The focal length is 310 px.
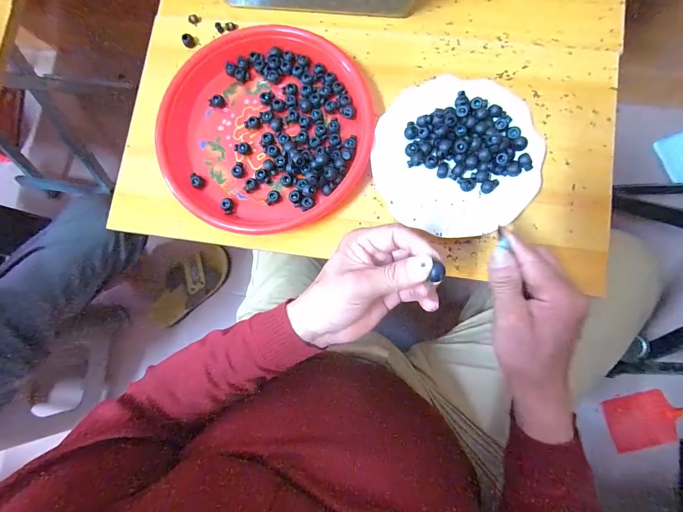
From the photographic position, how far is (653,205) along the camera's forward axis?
36.65 inches

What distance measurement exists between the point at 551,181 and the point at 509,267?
0.578 feet

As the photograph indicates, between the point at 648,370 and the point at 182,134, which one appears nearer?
the point at 182,134

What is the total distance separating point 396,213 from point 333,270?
132 mm

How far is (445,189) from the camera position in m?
0.37

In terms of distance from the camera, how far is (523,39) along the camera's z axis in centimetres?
38.9

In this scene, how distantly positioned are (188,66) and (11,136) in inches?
37.22

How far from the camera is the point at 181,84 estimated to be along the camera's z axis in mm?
375

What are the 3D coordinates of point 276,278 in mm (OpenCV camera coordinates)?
(-100, 35, 480)

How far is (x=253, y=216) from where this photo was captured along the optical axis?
0.38 m

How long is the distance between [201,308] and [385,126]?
2.428 feet

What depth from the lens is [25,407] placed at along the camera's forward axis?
2.088ft

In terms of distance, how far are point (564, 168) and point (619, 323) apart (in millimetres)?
953

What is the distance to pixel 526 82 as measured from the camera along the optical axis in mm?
374

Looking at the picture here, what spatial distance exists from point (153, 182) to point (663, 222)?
1.30 m

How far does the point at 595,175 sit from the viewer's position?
0.36 metres

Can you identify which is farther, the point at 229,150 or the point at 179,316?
the point at 179,316

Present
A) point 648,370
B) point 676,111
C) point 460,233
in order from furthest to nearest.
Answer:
1. point 676,111
2. point 648,370
3. point 460,233

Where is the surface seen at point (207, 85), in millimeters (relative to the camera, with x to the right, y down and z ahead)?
(-167, -213, 389)

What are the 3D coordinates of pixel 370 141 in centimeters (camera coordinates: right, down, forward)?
(3.4, -13.2, 35.8)

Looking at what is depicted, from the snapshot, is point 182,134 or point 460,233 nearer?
point 460,233

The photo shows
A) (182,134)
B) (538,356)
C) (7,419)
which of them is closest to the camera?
(538,356)

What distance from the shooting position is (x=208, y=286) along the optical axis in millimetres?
866
